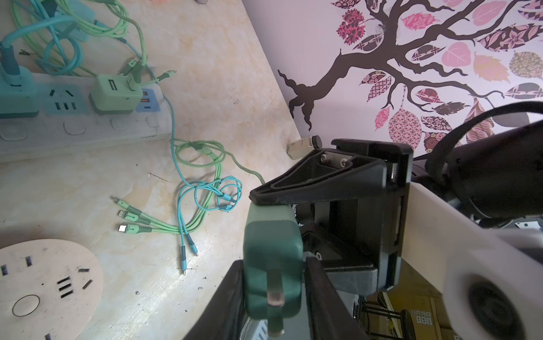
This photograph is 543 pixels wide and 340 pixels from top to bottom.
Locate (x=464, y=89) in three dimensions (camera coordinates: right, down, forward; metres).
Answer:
(0.557, -0.200, 0.553)

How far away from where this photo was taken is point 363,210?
5.30 inches

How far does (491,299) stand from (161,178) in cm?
34.7

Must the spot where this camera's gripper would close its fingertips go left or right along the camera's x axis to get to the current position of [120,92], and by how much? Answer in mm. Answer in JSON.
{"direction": "left", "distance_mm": 175}

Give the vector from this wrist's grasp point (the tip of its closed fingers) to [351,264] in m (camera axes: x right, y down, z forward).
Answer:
(0.052, 0.013, 0.030)

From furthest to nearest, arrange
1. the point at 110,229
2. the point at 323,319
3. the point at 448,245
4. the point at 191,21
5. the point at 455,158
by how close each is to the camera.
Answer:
the point at 191,21 → the point at 110,229 → the point at 455,158 → the point at 448,245 → the point at 323,319

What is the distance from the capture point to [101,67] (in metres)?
0.27

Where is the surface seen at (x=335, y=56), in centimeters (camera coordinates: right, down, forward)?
(21.7, -34.8, 66.7)

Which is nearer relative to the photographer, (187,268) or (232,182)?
(187,268)

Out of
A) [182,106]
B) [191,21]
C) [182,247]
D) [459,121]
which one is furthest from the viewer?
[459,121]

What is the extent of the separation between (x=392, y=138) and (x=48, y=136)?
2.708 ft

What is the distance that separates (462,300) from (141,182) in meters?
0.34

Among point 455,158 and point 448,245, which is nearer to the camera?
point 448,245

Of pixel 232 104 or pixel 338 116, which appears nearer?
pixel 232 104

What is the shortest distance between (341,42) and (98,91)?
0.68 meters

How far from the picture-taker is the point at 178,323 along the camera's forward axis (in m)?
0.27

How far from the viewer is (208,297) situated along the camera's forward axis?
1.031ft

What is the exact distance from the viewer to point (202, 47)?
1.453 feet

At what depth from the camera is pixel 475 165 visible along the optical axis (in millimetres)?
141

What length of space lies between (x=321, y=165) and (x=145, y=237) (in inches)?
10.41

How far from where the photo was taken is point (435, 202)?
106 millimetres

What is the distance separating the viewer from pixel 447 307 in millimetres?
83

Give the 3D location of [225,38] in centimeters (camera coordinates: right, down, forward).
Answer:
(-13.3, -31.9, 52.2)

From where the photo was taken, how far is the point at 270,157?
1.810 feet

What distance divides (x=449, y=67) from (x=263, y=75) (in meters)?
0.55

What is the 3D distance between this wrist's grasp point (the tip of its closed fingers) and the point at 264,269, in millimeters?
15

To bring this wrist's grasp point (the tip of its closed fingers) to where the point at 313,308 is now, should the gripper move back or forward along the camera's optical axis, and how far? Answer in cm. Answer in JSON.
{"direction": "back", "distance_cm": 1.7}
